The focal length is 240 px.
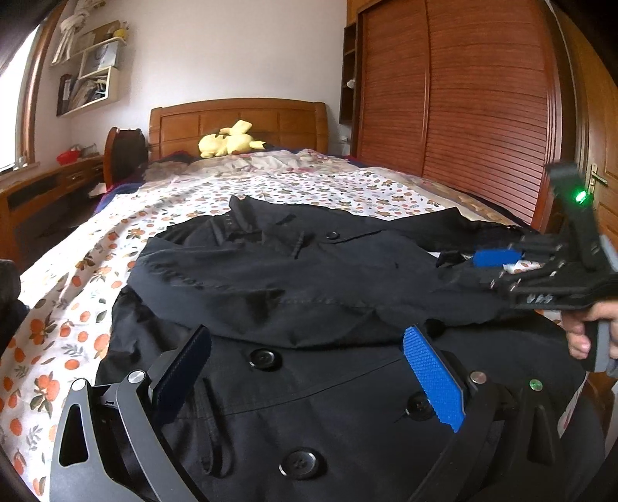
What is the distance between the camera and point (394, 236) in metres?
0.393

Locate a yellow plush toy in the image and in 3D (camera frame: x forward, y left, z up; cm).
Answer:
(228, 143), at (145.4, 55.1, 80.8)

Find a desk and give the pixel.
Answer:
(43, 185)

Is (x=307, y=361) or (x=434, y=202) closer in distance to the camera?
(x=307, y=361)

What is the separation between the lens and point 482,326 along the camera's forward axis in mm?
192

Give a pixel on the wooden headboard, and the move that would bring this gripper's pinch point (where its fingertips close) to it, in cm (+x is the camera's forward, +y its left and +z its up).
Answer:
[277,121], offset (153.9, 24.4, 114.2)

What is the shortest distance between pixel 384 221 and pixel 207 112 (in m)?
1.715

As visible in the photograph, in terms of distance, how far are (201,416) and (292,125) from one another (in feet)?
6.549

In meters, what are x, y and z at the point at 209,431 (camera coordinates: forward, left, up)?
(0.119, 0.066, -0.116)

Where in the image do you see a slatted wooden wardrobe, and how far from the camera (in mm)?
(464,97), 701 mm

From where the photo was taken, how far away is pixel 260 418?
13.5 cm

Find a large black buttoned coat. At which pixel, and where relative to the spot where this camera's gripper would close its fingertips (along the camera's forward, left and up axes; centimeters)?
[309,278], offset (17.8, -0.3, 1.0)

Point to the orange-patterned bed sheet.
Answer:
(77, 294)

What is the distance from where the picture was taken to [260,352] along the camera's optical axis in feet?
0.634

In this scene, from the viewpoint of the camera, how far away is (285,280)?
30.2 centimetres

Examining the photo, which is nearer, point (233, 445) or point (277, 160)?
point (233, 445)

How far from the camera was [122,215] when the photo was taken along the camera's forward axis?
0.609 m

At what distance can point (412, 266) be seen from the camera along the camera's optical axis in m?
0.334

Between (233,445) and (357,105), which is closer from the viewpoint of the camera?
(233,445)

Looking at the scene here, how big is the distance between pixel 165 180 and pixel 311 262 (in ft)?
3.741

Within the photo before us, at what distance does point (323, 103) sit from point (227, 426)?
2223 millimetres

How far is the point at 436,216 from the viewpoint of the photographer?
0.440 m

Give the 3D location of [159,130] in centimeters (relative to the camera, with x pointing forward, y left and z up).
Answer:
(137.4, 114.0, 99.3)
